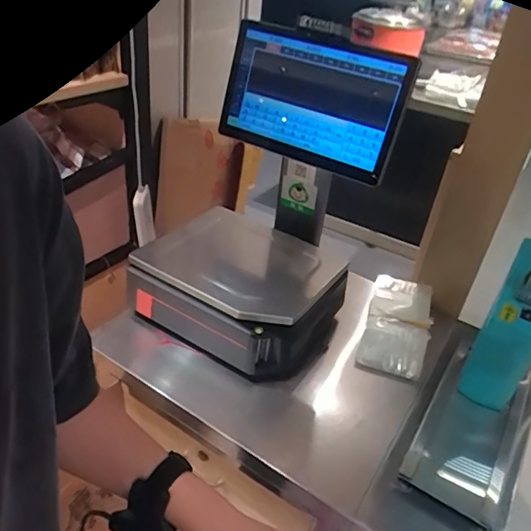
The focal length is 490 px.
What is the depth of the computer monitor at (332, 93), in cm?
99.3
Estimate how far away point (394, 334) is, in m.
1.096
